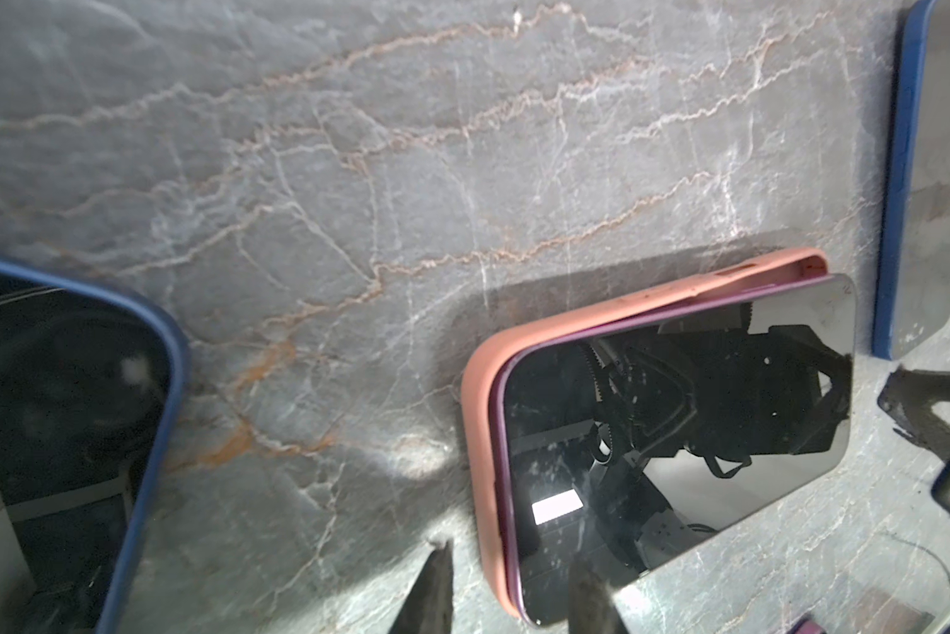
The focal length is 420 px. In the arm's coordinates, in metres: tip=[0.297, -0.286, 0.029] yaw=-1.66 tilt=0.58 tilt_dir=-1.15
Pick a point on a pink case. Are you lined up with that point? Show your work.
Pink case: pixel (785, 266)
Spot straight below the gripper: (494, 555)
Gap right in the picture ≈ 0.114 m
Gap up in the picture ≈ 0.059 m
Picture right, in the arm's axes = (cos(yaw), sin(yaw)) = (cos(-1.66), sin(-1.66)) = (-0.089, -0.996)
Picture up, in the arm's axes = (-sin(yaw), cos(yaw)) = (0.996, -0.089)
Move = gap right × picture right + gap up × picture up = 0.114 × (-0.089, -0.996) + 0.059 × (0.996, -0.089) = (0.049, -0.119) m
Goal = tip + move = (0.297, -0.286) + (0.049, -0.119) = (0.346, -0.405) m
Length of the move = √(0.049² + (-0.119)²) = 0.129 m
Lined up (within 0.02 m)? 0.129 ≥ 0.02, so no
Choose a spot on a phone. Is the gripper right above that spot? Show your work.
Phone: pixel (949, 40)
Spot straight below the gripper: (494, 555)
Gap right in the picture ≈ 0.211 m
Gap up in the picture ≈ 0.143 m
Picture right, in the arm's axes = (cos(yaw), sin(yaw)) = (cos(-1.66), sin(-1.66)) = (-0.089, -0.996)
Picture up, in the arm's axes = (-sin(yaw), cos(yaw)) = (0.996, -0.089)
Move = gap right × picture right + gap up × picture up = 0.211 × (-0.089, -0.996) + 0.143 × (0.996, -0.089) = (0.124, -0.223) m
Goal = tip + move = (0.297, -0.286) + (0.124, -0.223) = (0.421, -0.509) m
Length of the move = √(0.124² + (-0.223)²) = 0.255 m
Lined up (within 0.02 m)? 0.255 ≥ 0.02, so no
